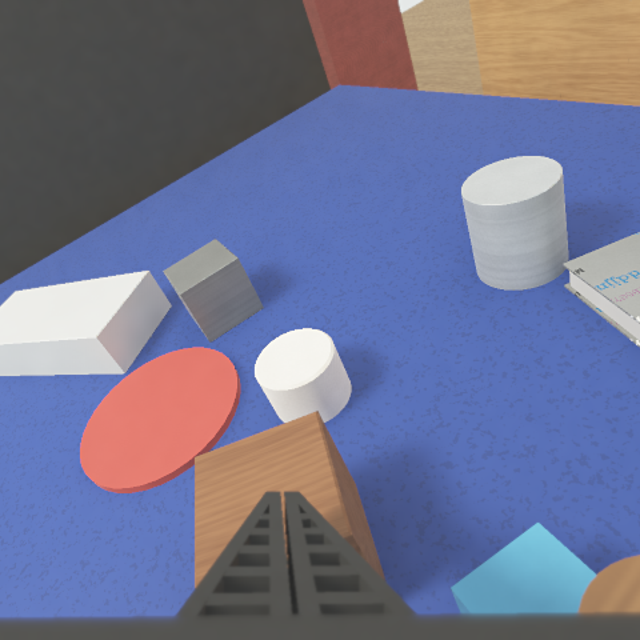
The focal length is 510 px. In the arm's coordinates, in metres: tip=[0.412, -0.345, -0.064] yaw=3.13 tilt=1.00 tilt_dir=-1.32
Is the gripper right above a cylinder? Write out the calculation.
Cylinder: at (303, 375)
Spot straight below the gripper: (304, 536)
Offset right in the picture ≈ -0.002 m
Offset up in the picture ≈ 0.079 m
Picture right, in the arm's axes = (cos(yaw), sin(yaw)) = (cos(3.13), sin(3.13)) = (-1.000, 0.012)
Picture up, in the arm's axes = (-sin(yaw), cos(yaw)) = (-0.012, -1.000)
Move = offset right × picture right + offset up × picture up = -0.002 × (-1.000, 0.012) + 0.079 × (-0.012, -1.000) = (0.001, -0.079) m
Target = tip + move = (0.412, -0.345) + (0.001, -0.079) = (0.413, -0.424) m
Length of the move = √(0.001² + (-0.079)²) = 0.079 m
Lined up (within 0.02 m)? 0.079 ≥ 0.02, so no
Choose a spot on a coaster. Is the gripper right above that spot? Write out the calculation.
Coaster: at (160, 420)
Spot straight below the gripper: (304, 536)
Offset right in the picture ≈ -0.085 m
Offset up in the picture ≈ 0.102 m
Picture right, in the arm's axes = (cos(yaw), sin(yaw)) = (cos(3.13), sin(3.13)) = (-1.000, 0.012)
Picture up, in the arm's axes = (-sin(yaw), cos(yaw)) = (-0.012, -1.000)
Move = offset right × picture right + offset up × picture up = -0.085 × (-1.000, 0.012) + 0.102 × (-0.012, -1.000) = (0.084, -0.103) m
Target = tip + move = (0.412, -0.345) + (0.084, -0.103) = (0.496, -0.448) m
Length of the move = √(0.084² + (-0.103)²) = 0.133 m
Lined up (within 0.02 m)? 0.133 ≥ 0.02, so no
